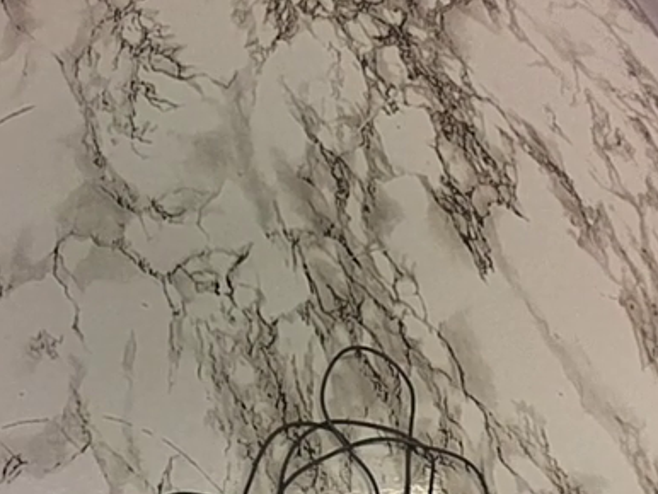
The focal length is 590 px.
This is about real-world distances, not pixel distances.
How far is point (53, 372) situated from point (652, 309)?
0.36m

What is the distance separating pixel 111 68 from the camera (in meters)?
0.34

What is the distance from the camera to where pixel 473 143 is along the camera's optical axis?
1.231 feet

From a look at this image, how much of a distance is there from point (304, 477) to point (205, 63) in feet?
0.84

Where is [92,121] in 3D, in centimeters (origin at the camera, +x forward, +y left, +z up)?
(32.0, 13.7, 7.5)

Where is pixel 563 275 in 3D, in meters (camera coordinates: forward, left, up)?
(0.341, -0.144, -0.016)

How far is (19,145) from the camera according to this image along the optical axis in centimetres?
30.2

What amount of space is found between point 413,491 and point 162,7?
13.62 inches

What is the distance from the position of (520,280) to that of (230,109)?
199 mm

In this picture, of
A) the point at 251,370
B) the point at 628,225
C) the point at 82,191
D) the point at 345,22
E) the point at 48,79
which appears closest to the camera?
the point at 251,370

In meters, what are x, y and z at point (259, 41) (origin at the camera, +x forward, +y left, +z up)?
(0.379, 0.044, 0.139)

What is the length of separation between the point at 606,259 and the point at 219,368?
25.4 centimetres

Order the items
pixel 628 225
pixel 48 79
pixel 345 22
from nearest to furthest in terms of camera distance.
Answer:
pixel 48 79
pixel 628 225
pixel 345 22

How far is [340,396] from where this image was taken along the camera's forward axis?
0.904ft

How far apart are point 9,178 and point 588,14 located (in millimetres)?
513

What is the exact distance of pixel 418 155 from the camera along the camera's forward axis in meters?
0.36

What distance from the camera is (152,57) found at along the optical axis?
35.4cm

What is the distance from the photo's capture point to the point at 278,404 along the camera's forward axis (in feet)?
0.88

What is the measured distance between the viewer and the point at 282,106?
35.5cm

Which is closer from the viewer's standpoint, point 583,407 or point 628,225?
point 583,407

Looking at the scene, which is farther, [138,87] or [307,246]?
[138,87]

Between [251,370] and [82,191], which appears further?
[82,191]

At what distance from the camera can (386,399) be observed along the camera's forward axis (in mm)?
280
